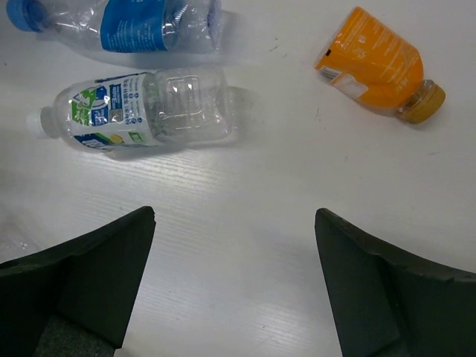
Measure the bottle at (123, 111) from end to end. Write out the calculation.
Actual span ≈ 19.6 cm
Edges: (26, 122), (228, 101)
Apparent span = sqrt((228 - 26)^2 + (122 - 101)^2) = 203 px
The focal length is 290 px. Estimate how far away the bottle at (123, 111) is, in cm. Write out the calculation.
Depth = focal length * actual span / apparent span = 290 * 19.6 / 203 = 28.0 cm
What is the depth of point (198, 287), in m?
0.30
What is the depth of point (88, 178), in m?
0.32
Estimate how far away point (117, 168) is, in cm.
31.7
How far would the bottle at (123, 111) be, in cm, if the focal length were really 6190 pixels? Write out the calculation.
Depth = focal length * actual span / apparent span = 6190 * 19.6 / 203 = 597.7 cm
